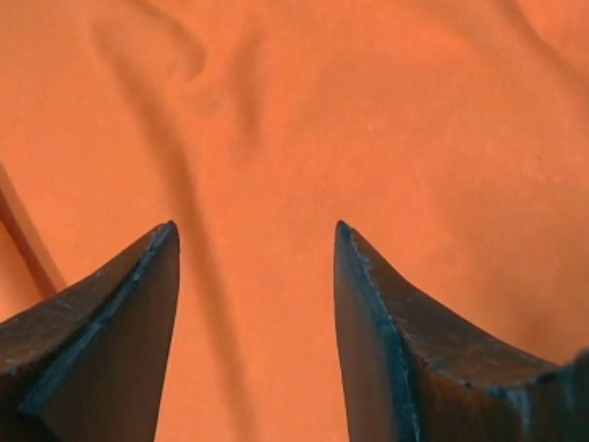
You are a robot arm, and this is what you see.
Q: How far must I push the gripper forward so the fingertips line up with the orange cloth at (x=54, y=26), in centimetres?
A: Approx. 14.9 cm
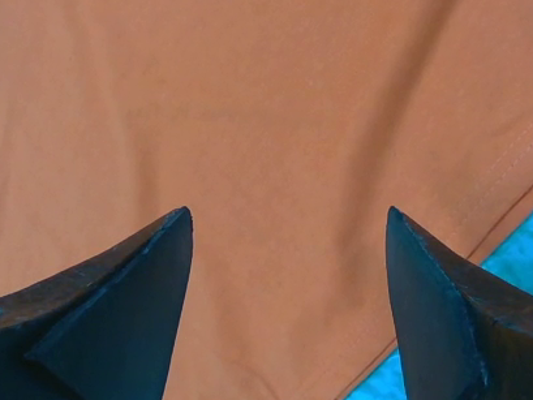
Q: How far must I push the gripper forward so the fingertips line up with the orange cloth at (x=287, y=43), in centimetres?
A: Approx. 13.0 cm
